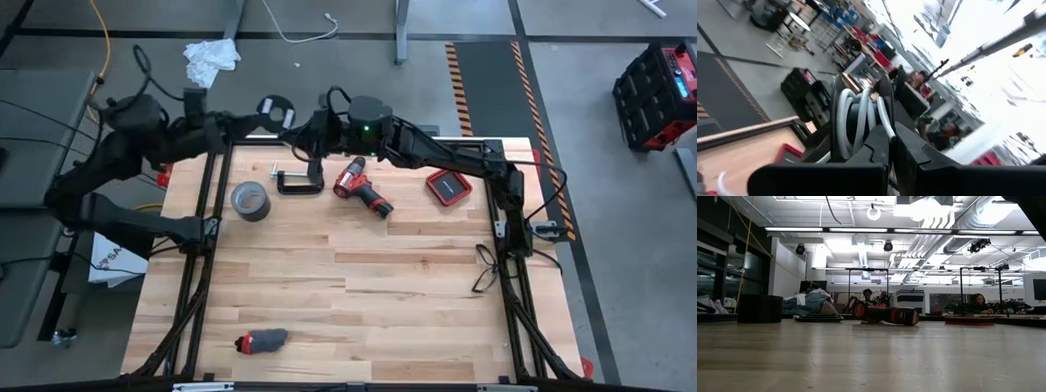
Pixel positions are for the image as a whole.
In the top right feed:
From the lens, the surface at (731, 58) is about 2113 millimeters away.
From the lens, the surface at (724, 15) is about 2704 millimeters away.
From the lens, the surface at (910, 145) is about 73 millimeters away.
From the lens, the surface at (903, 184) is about 78 millimeters away.
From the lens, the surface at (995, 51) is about 2293 millimeters away.
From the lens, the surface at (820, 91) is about 224 millimeters away.
